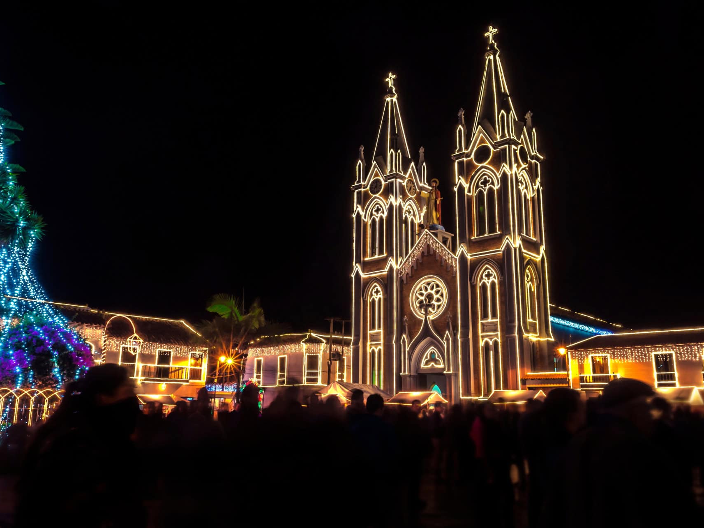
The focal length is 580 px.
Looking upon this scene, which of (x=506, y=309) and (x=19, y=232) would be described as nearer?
(x=19, y=232)

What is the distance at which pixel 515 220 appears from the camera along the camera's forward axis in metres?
37.5

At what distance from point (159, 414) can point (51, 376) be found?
865 cm

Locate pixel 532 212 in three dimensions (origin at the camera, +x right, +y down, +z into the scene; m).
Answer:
(12.20, -3.51, 39.35)

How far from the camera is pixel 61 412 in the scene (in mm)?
3314

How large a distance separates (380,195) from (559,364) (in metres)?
17.8

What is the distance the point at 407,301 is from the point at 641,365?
49.9ft

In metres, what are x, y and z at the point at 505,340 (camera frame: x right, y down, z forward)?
(9.33, 4.61, 35.21)

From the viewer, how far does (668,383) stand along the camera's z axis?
109 ft

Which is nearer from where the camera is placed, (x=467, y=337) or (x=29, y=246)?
(x=29, y=246)

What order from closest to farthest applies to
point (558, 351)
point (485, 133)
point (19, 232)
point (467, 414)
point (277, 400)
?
1. point (277, 400)
2. point (467, 414)
3. point (19, 232)
4. point (558, 351)
5. point (485, 133)

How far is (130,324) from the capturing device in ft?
129

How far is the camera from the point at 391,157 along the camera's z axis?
45.0 meters

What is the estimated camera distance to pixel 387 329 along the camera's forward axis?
41.2 metres

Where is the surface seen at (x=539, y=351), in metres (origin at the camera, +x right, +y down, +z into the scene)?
(11.54, 5.37, 35.65)

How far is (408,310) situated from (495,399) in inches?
391

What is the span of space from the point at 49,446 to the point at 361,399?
562cm

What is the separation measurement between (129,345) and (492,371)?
76.9ft

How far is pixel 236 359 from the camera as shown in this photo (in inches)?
1793

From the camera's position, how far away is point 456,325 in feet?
125

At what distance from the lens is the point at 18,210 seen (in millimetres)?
14495

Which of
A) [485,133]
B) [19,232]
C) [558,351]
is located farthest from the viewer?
[485,133]

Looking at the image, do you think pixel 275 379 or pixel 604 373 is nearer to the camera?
pixel 604 373
